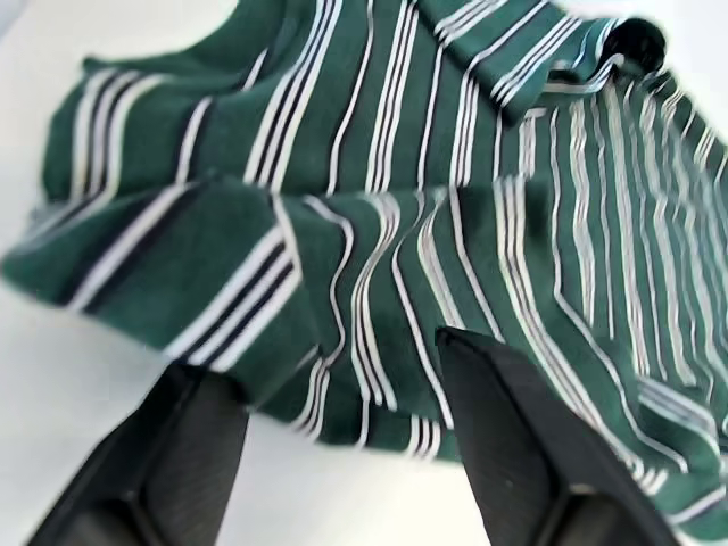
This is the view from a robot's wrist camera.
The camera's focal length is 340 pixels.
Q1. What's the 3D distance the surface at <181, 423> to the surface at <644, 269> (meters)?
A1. 0.275 m

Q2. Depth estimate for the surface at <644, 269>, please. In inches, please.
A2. 8.9 in

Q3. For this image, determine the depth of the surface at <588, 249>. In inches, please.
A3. 8.1 in

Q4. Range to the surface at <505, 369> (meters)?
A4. 0.069 m

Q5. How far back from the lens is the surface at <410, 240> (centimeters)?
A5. 14.4 cm

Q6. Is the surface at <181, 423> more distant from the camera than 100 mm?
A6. nope

